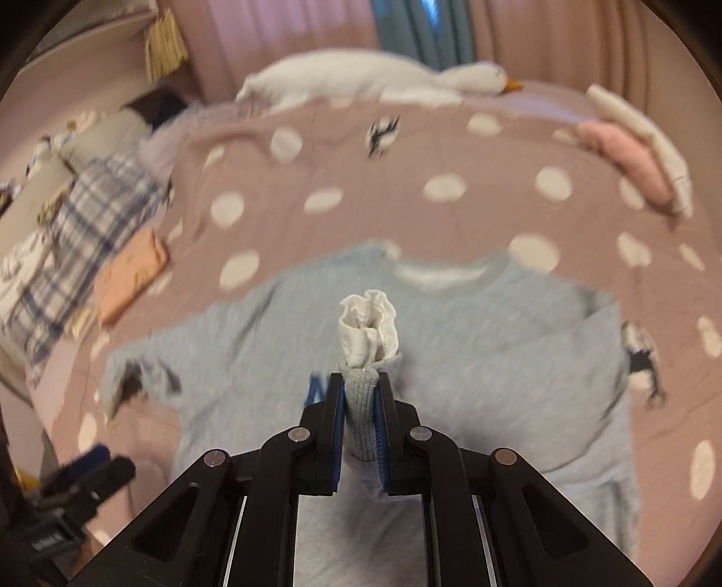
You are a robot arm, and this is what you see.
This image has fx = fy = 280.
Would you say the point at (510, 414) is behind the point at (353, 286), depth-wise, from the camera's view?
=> No.
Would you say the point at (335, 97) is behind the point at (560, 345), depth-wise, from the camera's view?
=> Yes.
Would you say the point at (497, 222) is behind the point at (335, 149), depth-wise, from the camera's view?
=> No.
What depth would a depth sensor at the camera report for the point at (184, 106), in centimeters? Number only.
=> 92.8
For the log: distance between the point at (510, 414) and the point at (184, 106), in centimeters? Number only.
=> 169.3
